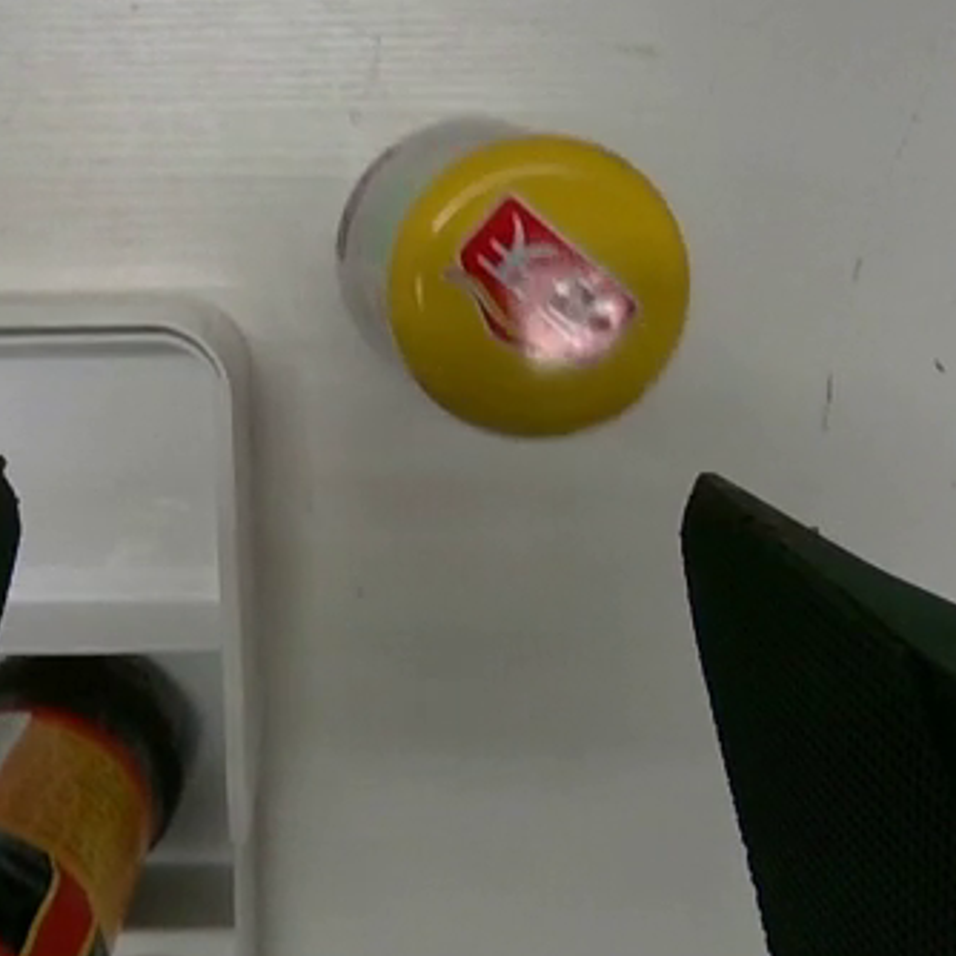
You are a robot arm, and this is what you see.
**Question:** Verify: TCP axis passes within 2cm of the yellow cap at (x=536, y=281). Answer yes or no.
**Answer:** No.

